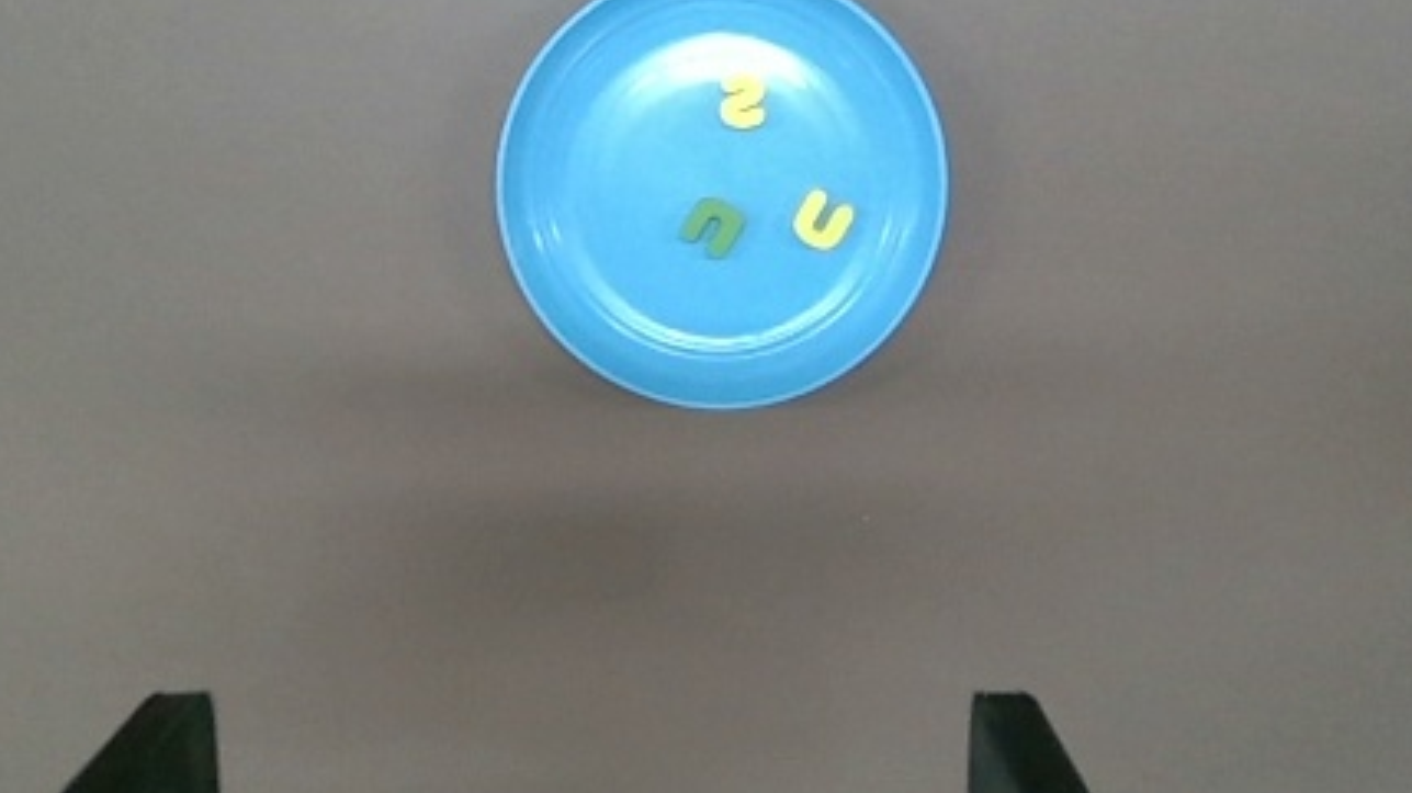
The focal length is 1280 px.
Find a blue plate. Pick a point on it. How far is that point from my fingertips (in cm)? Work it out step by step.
Where the fingertips would meet: pixel (598, 720), depth ~ 16.4 cm
Blue plate: pixel (722, 149), depth ~ 57.8 cm
Forward = object depth - fingertip depth = 57.8 - 16.4 = 41.4 cm
Right of the fingertips ~ 3.0 cm
Down from the fingertips ~ -10.2 cm
Total distance = sqrt(forward**2 + right**2 + down**2) = sqrt(41.4**2 + 3.0**2 + (-10.2)**2) = 42.7 cm
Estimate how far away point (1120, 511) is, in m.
0.61
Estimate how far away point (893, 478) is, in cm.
60.4
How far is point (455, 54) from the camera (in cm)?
57.7
